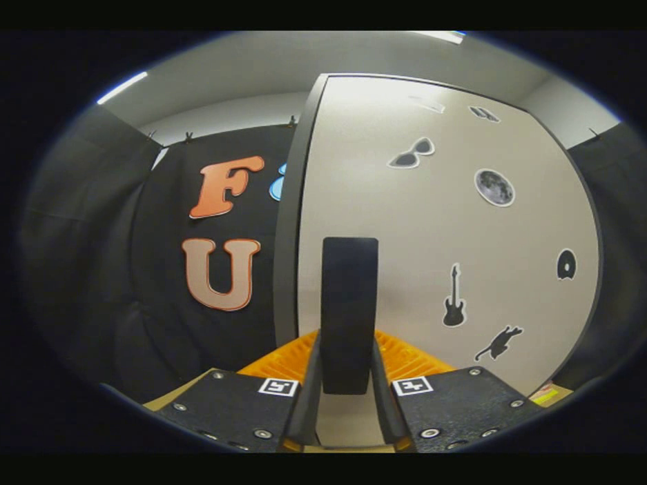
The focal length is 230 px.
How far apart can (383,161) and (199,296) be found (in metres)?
0.739

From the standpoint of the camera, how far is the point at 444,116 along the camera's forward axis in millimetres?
176

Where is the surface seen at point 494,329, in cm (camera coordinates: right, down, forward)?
(13.9, 8.1, 12.7)

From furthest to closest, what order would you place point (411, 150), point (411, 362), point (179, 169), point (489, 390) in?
point (179, 169) → point (411, 150) → point (411, 362) → point (489, 390)

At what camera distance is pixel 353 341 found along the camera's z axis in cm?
11.6

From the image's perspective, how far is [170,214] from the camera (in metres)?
0.675

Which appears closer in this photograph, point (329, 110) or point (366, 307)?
point (366, 307)

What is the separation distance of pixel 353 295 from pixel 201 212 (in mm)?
734

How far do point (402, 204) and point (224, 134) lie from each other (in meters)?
0.884

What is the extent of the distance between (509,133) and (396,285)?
0.829 ft

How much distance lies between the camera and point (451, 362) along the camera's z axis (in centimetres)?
12.8

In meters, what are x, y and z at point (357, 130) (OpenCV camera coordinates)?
(0.029, -0.120, 0.180)

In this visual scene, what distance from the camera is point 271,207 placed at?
2.313 feet

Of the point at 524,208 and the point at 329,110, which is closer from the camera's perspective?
the point at 524,208

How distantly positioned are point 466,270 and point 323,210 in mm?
121

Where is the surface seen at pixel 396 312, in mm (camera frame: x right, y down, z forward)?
(51, 56, 141)

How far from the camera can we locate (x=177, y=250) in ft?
2.182

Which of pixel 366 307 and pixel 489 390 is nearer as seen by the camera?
pixel 489 390

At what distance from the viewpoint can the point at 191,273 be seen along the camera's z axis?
660 millimetres

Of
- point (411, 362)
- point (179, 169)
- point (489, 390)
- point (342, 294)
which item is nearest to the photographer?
point (489, 390)

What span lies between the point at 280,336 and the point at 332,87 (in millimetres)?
303

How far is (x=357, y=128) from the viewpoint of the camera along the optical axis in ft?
0.592

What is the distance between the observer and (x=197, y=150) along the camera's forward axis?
0.713m
